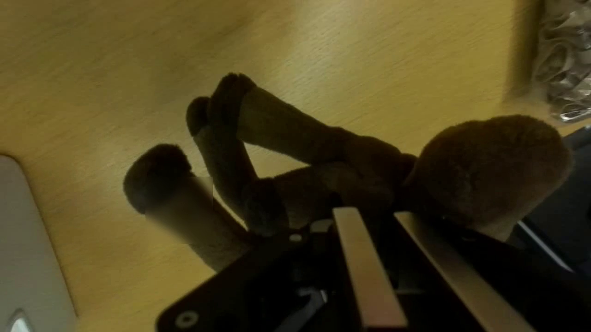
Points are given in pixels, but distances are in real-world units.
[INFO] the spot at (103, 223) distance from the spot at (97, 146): 9 centimeters
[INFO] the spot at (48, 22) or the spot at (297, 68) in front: the spot at (48, 22)
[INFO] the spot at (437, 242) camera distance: 11 centimeters
